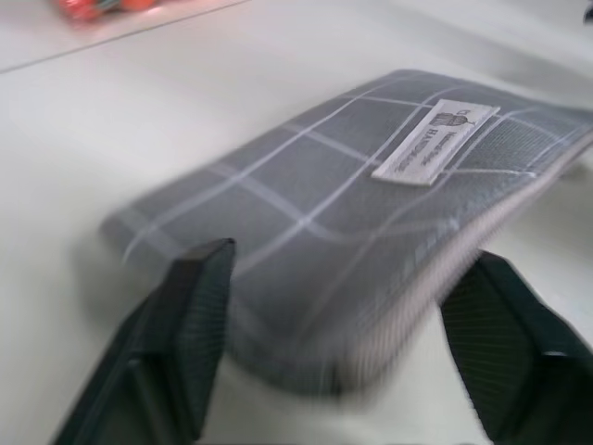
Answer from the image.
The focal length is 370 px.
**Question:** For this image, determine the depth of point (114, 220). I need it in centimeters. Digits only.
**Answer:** 12.5

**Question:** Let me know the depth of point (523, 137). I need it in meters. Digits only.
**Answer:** 0.131

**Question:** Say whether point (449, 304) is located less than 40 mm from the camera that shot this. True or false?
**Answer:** False

